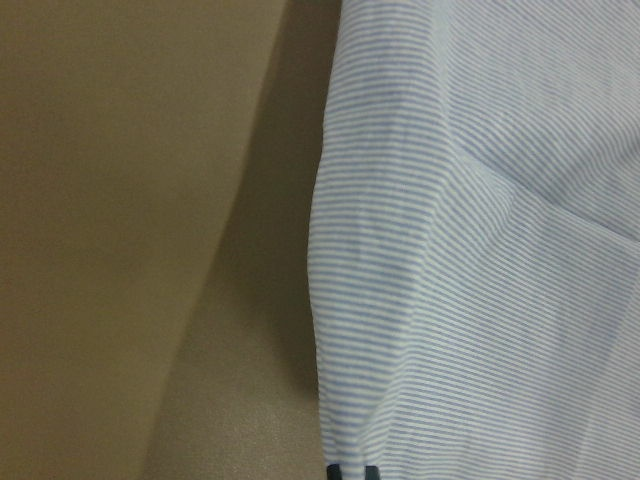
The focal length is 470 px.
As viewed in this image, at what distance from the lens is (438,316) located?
8.33 inches

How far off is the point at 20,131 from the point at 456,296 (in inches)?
7.38

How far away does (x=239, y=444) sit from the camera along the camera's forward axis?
0.671ft

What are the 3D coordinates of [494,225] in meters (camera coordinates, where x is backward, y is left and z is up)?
(-0.213, -0.079, 0.008)

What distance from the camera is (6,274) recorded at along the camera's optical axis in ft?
0.546

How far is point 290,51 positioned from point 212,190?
6.5cm

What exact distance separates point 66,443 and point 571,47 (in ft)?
0.942

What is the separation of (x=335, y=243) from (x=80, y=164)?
0.098 meters

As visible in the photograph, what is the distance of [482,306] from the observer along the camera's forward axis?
0.225 meters

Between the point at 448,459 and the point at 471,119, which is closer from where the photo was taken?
the point at 471,119

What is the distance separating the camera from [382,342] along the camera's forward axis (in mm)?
149

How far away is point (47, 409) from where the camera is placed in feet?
0.579

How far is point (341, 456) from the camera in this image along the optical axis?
0.145 metres

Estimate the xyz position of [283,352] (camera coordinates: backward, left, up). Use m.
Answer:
(-0.206, 0.016, -0.048)

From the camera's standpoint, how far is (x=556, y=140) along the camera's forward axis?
21.6cm

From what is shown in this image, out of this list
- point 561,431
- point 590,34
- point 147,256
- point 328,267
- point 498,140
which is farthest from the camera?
point 561,431

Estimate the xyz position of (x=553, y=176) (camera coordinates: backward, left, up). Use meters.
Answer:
(-0.226, -0.113, 0.032)

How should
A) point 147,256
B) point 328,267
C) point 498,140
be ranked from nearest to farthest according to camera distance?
1. point 328,267
2. point 147,256
3. point 498,140

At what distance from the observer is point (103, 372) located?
0.596ft

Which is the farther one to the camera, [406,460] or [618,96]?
[618,96]

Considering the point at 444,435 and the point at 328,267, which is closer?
the point at 328,267

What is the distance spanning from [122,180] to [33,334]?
0.216ft

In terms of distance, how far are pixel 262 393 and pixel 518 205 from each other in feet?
0.486
